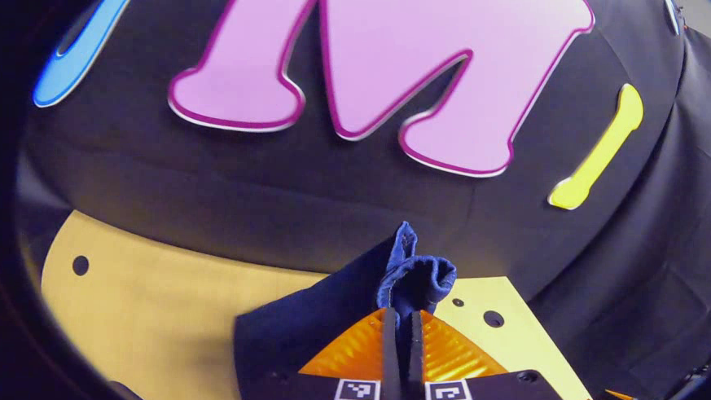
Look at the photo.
- What is the depth value of the spot at (501,136) in metres? Leave out the unit.
= 0.227
- Tell me how far into the scene the spot at (419,166) sits, measured from the camera. (in metres) Leave out the unit.
= 0.254
- From where this photo was taken, how far away is the spot at (352,186) in metres? Leave out the unit.
= 0.269
- Would you say the spot at (476,199) lies more than 0.7 m from where the camera is? (Y/N)
= N
- Measure the spot at (467,252) to the spot at (352,186), straight line. (in metres) Leave out the unit.
= 0.271
- Which one's further back, the spot at (386,195) or the spot at (467,252)?
= spot at (467,252)
